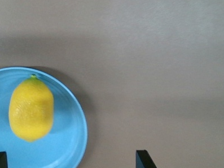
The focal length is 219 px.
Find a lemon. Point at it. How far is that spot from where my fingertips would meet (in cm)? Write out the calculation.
Where the fingertips would meet: at (72, 153), depth ≈ 16.4 cm
Lemon: at (31, 110), depth ≈ 28.1 cm
Forward = object depth - fingertip depth = 28.1 - 16.4 = 11.7 cm
Right of the fingertips ≈ -6.0 cm
Down from the fingertips ≈ -1.3 cm
Straight-line distance = √(forward² + right² + down²) = √(11.7² + (-6.0)² + (-1.3)²) = 13.2 cm
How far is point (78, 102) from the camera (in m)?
0.342
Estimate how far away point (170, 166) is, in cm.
35.4
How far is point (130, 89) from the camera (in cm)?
33.4
